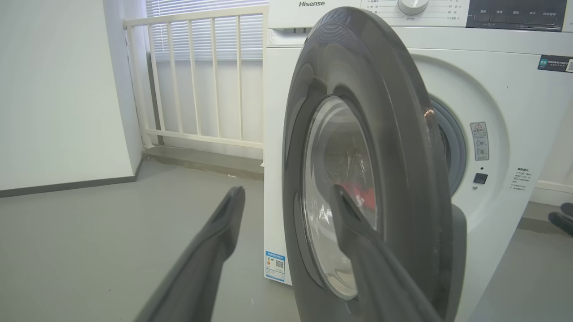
The range from the camera to the white railing at pixel (196, 71) is 152.6cm.
Comparing the washing machine at pixel (492, 90) with point (93, 137), the nearer to the camera is the washing machine at pixel (492, 90).
Straight-line distance, point (90, 48) to point (128, 189): 86.2cm.
The distance between the camera and point (300, 12) comes out to 45.8cm.
From the white railing at pixel (196, 71) to the washing machine at pixel (492, 90) it is 163.1cm.
From the lens, point (128, 189) is about 140.0cm away.
Point (112, 146) has a depth from the camera of 139.3cm.
